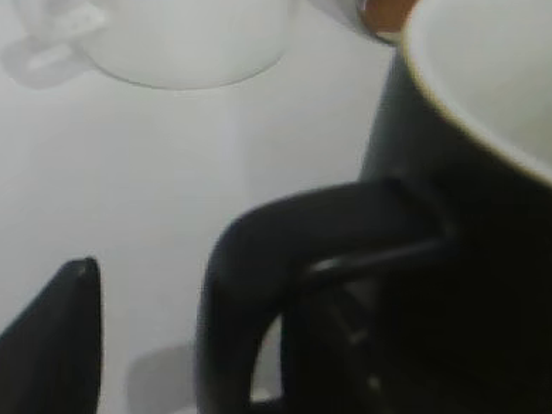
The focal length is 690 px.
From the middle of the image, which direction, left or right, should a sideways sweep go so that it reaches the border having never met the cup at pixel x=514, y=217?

left

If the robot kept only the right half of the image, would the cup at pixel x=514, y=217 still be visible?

yes

